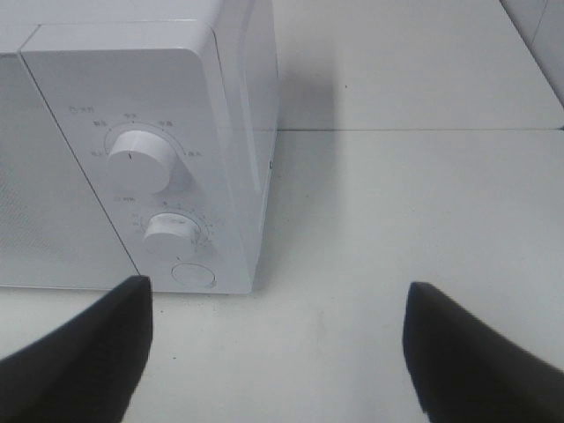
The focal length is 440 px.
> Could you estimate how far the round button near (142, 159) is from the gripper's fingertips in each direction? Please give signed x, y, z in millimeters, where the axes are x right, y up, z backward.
(-78, 52, -125)
